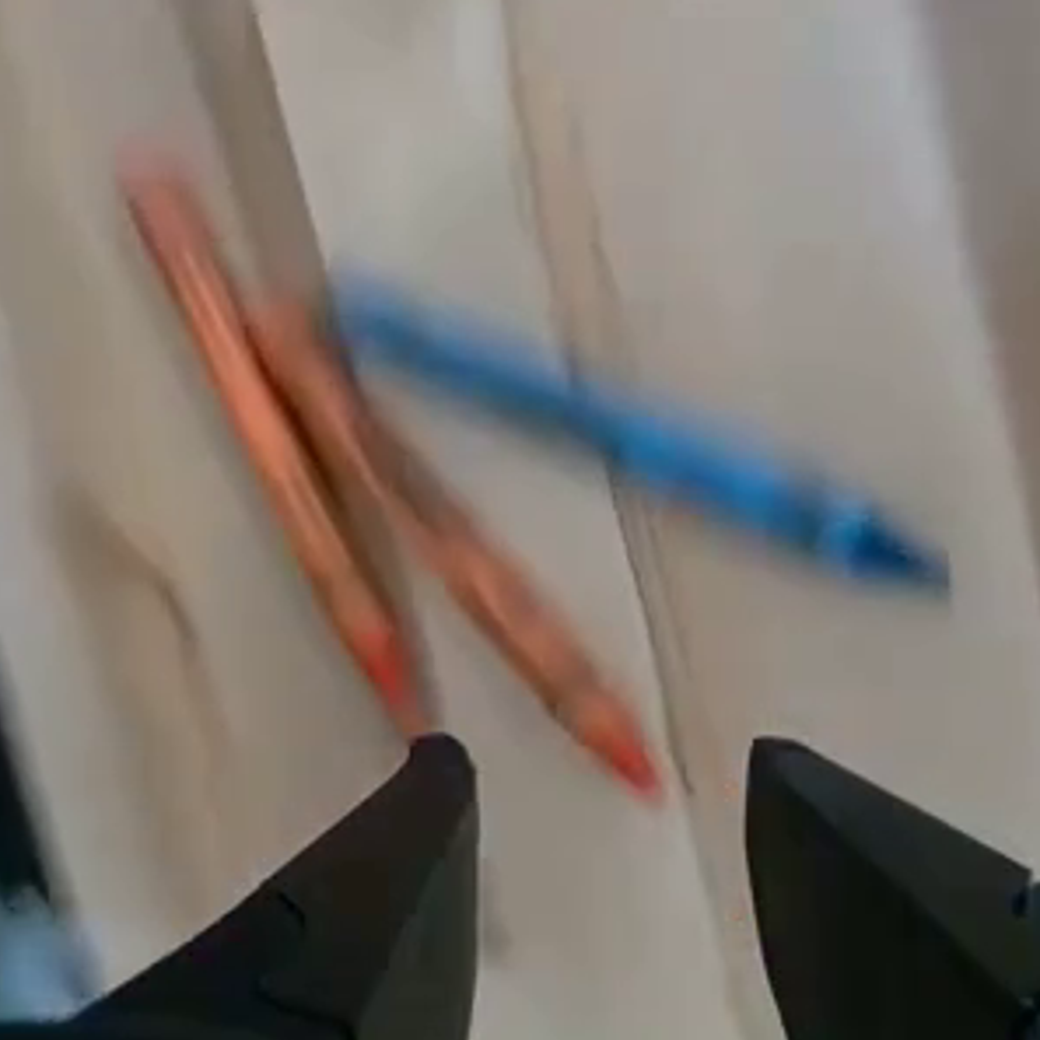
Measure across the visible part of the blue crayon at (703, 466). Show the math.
True size ≈ 9.7 cm
Opposite edges: (332, 306), (946, 571)
Size in the image = √((946 − 332)² + (571 − 306)²) = 669 px
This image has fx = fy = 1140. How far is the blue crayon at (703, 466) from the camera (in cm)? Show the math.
Distance from the camera = focal length × true size ÷ size in the image = 1140 × 9.7 ÷ 669 = 16.5 cm
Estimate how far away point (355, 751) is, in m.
0.189
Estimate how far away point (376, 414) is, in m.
0.175
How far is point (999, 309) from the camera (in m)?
0.137
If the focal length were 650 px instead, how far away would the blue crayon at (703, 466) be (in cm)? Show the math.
Distance from the camera = focal length × true size ÷ size in the image = 650 × 9.7 ÷ 669 = 9.4 cm
